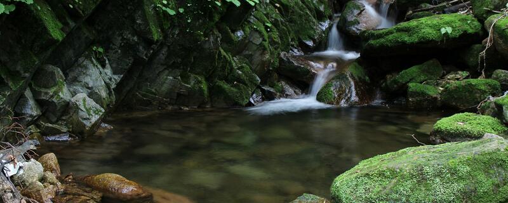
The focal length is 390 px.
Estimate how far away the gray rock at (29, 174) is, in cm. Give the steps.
Edge pixels: (11, 179), (43, 167)
Real size ≈ 35.8 cm
Size in pixels = √((43 - 11)² + (179 - 167)²) = 34 px
Depth = focal length × real size / size in pixels = 390 × 35.8 / 34 = 410.6 cm
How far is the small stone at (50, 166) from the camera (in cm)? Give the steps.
Edge pixels: (45, 153), (57, 176)
Real size ≈ 32.2 cm
Size in pixels = √((57 - 45)² + (176 - 153)²) = 26 px
Depth = focal length × real size / size in pixels = 390 × 32.2 / 26 = 483.0 cm
